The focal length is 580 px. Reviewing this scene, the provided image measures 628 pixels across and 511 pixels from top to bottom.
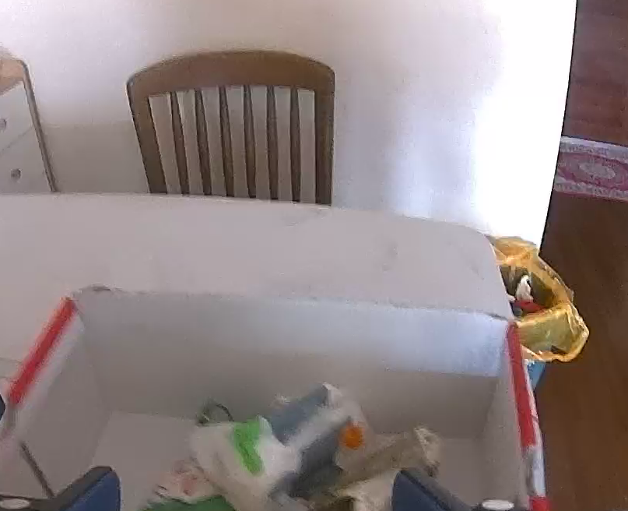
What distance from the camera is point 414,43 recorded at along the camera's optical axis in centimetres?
111.8

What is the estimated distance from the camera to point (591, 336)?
4.994ft

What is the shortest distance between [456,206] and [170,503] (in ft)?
3.703

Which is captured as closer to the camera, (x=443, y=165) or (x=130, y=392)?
(x=130, y=392)

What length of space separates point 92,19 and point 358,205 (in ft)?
2.403

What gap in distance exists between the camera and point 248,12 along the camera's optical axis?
3.660 feet

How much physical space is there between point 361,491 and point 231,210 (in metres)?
0.392

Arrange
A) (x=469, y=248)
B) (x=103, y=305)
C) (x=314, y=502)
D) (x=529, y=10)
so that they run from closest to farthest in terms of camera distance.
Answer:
1. (x=314, y=502)
2. (x=103, y=305)
3. (x=469, y=248)
4. (x=529, y=10)

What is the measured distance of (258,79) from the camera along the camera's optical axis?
111.7cm

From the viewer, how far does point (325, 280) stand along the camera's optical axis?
1.669 ft

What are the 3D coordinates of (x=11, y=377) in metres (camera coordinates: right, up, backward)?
(-0.241, -0.092, -0.412)

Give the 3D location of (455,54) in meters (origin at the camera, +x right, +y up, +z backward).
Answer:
(0.291, 0.416, -1.118)

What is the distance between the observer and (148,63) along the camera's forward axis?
1.193 meters

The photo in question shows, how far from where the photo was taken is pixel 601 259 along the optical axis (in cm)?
184.1

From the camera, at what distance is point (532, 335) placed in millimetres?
1121

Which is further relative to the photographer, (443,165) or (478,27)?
(443,165)

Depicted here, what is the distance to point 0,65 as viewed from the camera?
118.1 cm

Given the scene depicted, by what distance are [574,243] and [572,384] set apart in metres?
0.704

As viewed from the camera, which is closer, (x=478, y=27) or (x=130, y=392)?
(x=130, y=392)

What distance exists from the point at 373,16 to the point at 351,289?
790 millimetres

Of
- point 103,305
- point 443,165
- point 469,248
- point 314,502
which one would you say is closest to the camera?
point 314,502

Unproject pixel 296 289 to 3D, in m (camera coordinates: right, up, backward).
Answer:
(-0.015, -0.029, -0.500)

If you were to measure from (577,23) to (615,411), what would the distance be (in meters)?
1.814
